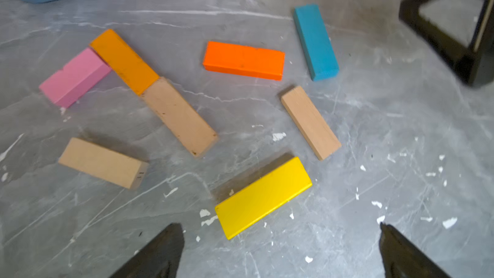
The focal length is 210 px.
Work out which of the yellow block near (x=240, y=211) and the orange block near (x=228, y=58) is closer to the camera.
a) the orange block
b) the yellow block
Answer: b
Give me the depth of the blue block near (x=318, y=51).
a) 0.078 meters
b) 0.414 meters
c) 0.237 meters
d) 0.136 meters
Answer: c
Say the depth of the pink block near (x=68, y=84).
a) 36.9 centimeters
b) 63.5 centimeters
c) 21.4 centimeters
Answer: c
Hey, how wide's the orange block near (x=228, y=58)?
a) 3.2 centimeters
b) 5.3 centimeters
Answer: a
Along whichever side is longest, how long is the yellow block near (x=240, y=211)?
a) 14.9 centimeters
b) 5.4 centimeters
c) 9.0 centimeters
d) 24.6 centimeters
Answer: c
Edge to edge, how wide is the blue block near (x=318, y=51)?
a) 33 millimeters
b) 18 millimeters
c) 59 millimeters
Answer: a
